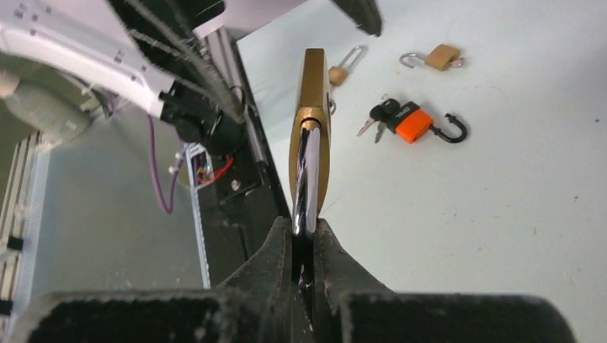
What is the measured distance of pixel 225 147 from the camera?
0.541m

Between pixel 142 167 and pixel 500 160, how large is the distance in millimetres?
564

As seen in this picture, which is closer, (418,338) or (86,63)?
(418,338)

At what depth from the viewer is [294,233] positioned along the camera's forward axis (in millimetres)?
116

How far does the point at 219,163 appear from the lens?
1.847 ft

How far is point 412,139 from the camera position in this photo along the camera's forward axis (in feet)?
1.475

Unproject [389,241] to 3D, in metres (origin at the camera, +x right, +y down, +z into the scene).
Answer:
(0.099, 0.081, 0.416)

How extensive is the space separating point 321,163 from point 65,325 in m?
0.111

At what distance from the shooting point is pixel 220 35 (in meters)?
0.745

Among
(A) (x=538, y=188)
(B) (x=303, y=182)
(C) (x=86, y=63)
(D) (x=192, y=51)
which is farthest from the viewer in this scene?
(C) (x=86, y=63)

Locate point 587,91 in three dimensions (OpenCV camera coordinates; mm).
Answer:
(323, -91, 408)

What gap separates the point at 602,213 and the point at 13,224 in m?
0.951

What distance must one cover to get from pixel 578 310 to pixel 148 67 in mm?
526

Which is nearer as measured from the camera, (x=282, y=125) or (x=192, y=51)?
(x=192, y=51)

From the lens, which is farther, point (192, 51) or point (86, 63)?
point (86, 63)

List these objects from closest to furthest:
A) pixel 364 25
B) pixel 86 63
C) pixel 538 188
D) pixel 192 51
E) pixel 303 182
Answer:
1. pixel 303 182
2. pixel 192 51
3. pixel 364 25
4. pixel 538 188
5. pixel 86 63

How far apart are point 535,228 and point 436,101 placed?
0.200 meters

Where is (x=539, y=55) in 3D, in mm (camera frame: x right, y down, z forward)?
(296, -146, 453)

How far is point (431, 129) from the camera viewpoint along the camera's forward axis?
461 mm

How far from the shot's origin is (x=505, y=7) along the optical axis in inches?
19.97

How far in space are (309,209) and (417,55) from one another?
47.4 centimetres

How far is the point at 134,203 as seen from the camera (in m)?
0.613

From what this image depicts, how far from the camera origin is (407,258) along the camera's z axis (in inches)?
15.73
